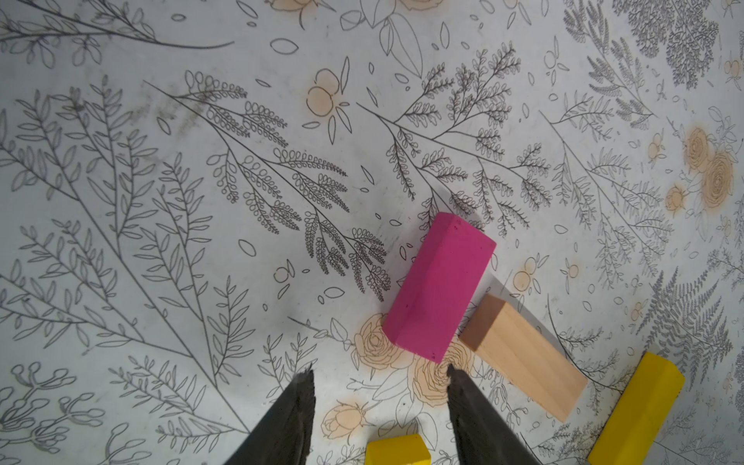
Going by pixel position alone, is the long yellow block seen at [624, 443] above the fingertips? No.
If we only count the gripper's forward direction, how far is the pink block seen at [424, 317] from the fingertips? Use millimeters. ~26 millimeters.
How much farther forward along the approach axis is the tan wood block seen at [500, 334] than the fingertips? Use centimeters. ~3.4 centimeters.
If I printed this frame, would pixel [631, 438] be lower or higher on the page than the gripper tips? Lower.
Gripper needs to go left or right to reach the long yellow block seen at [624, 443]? Right.
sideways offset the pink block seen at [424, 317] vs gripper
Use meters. Right: 0.022 meters.
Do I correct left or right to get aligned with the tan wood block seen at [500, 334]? Right.
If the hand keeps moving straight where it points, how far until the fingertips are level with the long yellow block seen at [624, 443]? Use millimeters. ~40 millimeters.
